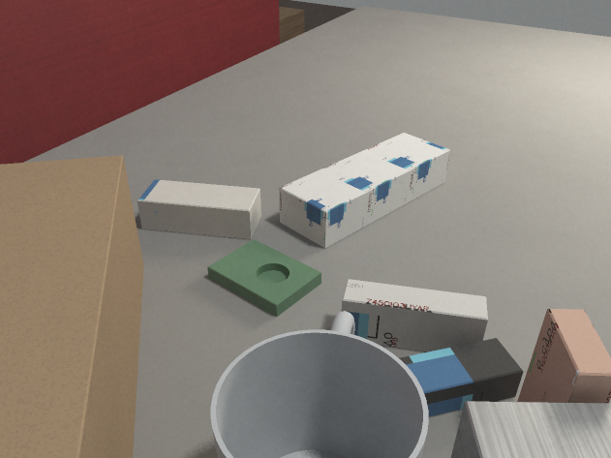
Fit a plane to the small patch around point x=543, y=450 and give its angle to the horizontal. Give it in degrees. 0°
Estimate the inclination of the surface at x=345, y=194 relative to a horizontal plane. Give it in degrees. 0°
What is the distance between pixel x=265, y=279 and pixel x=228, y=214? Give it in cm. 7.0 cm
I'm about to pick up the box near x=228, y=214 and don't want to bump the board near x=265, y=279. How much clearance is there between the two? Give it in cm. 1.3 cm
